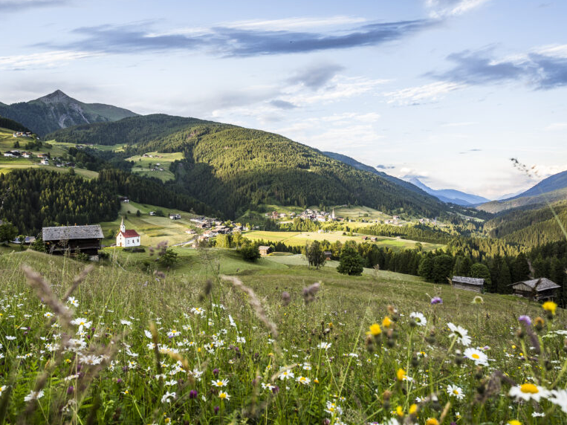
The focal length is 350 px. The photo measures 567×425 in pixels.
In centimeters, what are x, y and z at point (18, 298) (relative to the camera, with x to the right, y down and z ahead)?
(-478, 156, 646)

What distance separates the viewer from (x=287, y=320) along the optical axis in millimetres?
6614

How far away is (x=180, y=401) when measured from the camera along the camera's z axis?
310cm

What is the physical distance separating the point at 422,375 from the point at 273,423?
1829 millimetres

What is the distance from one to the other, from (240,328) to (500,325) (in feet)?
24.1

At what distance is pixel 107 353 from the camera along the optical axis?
89.7 inches

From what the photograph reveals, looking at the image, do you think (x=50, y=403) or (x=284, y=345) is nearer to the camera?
(x=50, y=403)

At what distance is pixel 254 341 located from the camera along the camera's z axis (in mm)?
4563

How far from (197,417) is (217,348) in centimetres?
155

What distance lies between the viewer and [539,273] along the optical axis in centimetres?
7450

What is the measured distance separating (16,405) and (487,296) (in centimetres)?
5813

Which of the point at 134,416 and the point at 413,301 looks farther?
the point at 413,301

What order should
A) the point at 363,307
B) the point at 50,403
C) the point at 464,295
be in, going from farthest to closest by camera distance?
the point at 464,295 > the point at 363,307 > the point at 50,403

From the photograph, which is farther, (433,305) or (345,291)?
(345,291)

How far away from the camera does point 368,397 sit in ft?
12.1

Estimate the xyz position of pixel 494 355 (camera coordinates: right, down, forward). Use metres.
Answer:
(3.13, 2.13, 5.19)

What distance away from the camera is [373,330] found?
82.9 inches

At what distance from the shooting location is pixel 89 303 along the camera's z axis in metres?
6.95

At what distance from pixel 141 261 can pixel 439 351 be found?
9.22 m

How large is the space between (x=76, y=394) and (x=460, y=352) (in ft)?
7.29

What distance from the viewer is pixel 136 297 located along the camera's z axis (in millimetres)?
7267

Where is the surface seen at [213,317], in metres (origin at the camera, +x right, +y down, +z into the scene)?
(-1.17, 1.77, 5.94)

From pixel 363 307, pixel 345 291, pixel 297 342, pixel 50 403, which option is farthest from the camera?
pixel 345 291
